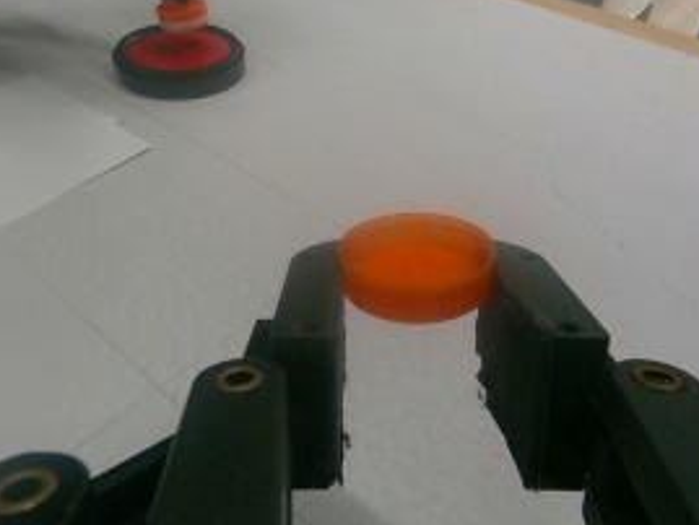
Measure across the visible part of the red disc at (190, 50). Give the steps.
Physical size ≈ 5.4 cm
Edges: (125, 54), (229, 48)
Size in pixels = √((229 − 125)² + (54 − 48)²) = 104 px
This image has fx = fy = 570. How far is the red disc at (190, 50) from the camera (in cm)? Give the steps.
Distance from the camera = focal length × physical size / size in pixels = 570 × 5.4 / 104 = 29.6 cm
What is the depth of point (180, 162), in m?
0.25
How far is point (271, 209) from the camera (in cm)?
22.9
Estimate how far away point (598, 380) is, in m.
0.07
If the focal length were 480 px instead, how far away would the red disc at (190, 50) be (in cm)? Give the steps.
Distance from the camera = focal length × physical size / size in pixels = 480 × 5.4 / 104 = 24.9 cm
